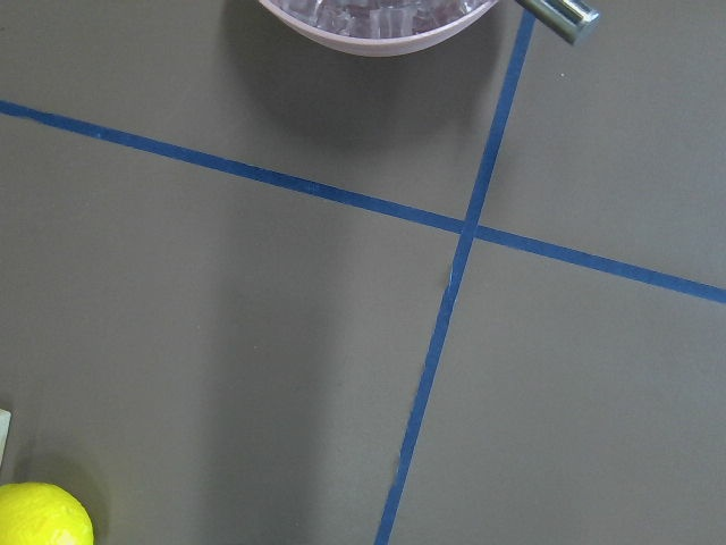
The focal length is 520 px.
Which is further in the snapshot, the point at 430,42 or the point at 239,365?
the point at 239,365

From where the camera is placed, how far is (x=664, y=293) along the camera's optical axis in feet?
1.27

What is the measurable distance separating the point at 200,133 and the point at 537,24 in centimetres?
26.1

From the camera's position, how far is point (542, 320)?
1.288 ft

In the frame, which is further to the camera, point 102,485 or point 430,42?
point 102,485

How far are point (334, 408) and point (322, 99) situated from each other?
234 millimetres

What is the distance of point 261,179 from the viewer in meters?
0.40

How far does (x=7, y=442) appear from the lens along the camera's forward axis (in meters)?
0.42

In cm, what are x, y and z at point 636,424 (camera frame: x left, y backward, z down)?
(-20.5, -39.4, 11.5)

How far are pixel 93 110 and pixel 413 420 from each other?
0.34 meters

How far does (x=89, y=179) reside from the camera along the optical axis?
15.81 inches

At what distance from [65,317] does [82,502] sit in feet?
0.49

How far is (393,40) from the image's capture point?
0.30m

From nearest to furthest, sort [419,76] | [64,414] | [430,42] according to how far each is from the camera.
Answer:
1. [430,42]
2. [419,76]
3. [64,414]

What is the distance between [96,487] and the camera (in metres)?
0.41

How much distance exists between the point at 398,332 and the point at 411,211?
9.1 cm

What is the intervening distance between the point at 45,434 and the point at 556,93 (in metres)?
0.47

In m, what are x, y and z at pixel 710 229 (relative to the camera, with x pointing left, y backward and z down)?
(-0.254, -0.384, -0.030)

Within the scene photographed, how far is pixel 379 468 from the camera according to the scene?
0.40m

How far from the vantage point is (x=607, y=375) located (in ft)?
1.29

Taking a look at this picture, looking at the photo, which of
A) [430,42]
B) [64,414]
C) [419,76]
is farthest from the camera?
[64,414]

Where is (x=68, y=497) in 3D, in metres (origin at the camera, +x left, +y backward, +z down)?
(0.227, -0.401, 0.174)
